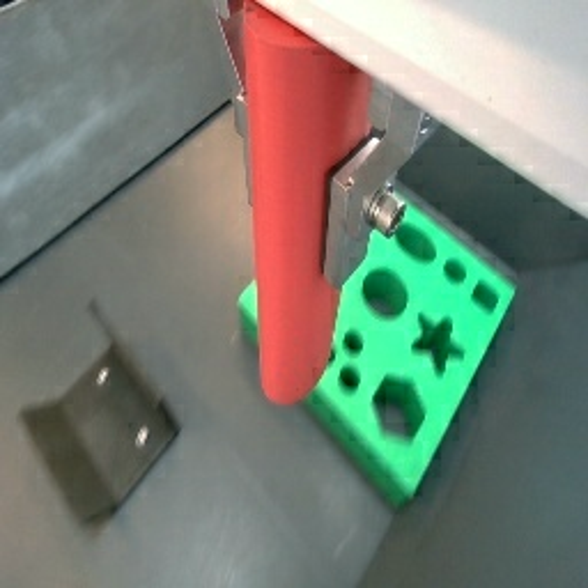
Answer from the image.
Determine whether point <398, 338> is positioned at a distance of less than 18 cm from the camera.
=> no
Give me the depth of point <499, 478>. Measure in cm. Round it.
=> about 31 cm
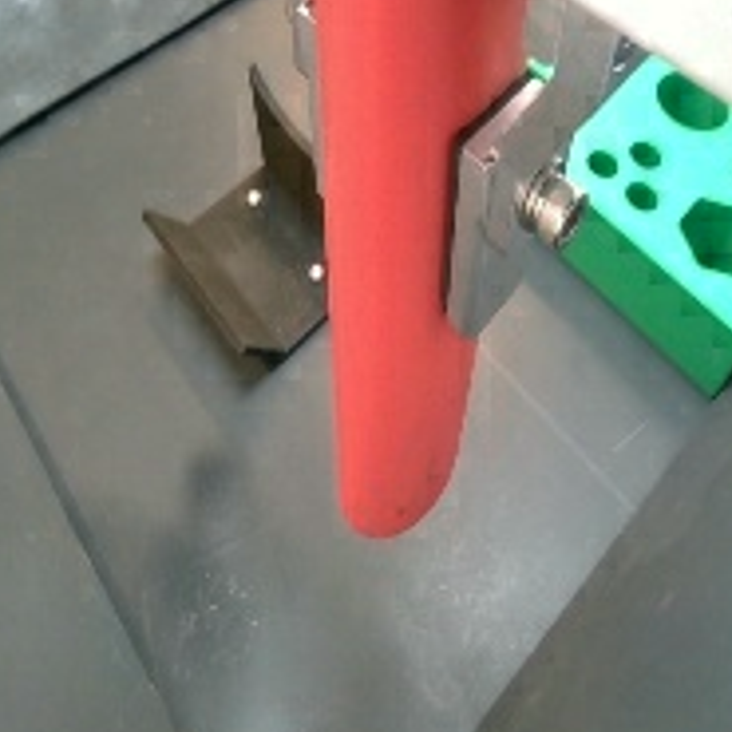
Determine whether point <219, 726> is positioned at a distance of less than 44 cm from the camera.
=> yes
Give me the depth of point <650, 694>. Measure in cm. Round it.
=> about 26 cm
